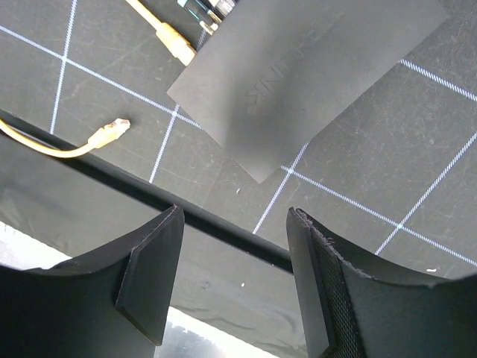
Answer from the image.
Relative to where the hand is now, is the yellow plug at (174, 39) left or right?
Left
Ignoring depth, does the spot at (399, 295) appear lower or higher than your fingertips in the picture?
Lower
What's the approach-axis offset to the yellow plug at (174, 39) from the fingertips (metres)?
0.13 metres
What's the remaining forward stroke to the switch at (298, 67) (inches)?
4 inches
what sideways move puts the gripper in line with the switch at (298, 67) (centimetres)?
Right: 4 centimetres
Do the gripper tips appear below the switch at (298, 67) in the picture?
Yes
